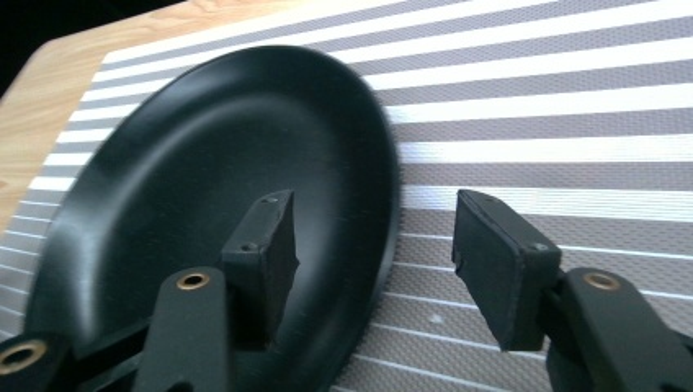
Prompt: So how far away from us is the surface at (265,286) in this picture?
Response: 2.8 inches

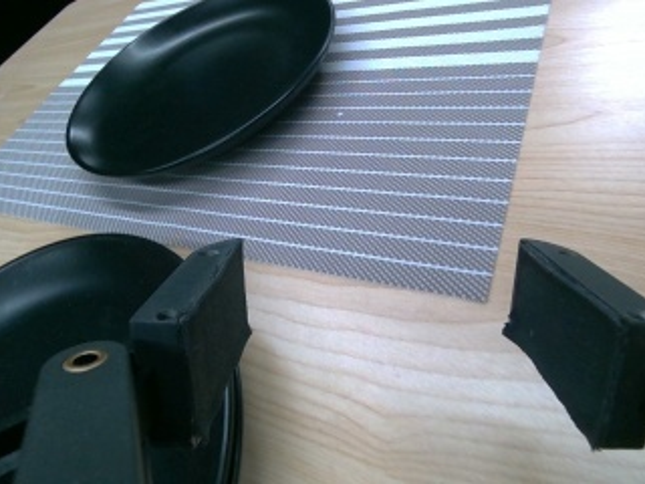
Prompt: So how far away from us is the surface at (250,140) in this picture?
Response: 11.3 inches

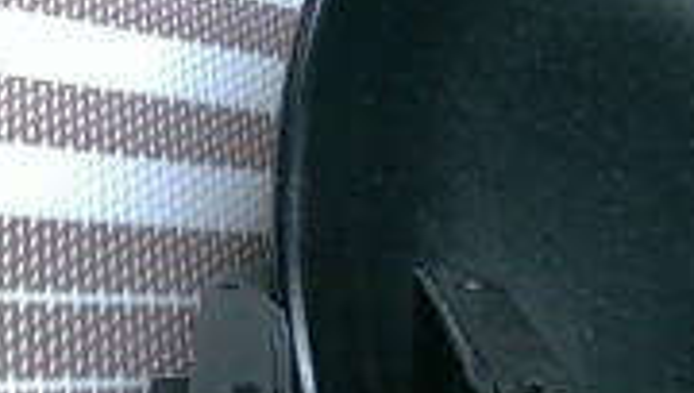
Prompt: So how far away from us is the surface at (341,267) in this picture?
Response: 4.2 inches

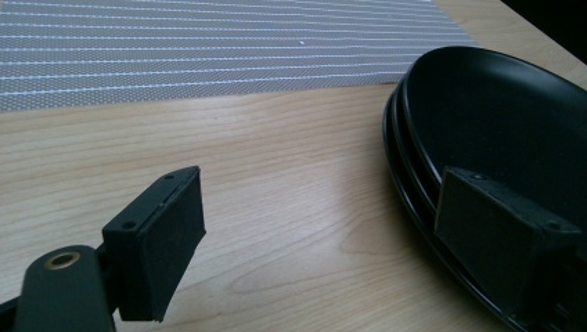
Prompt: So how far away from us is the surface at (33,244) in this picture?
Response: 4.9 inches

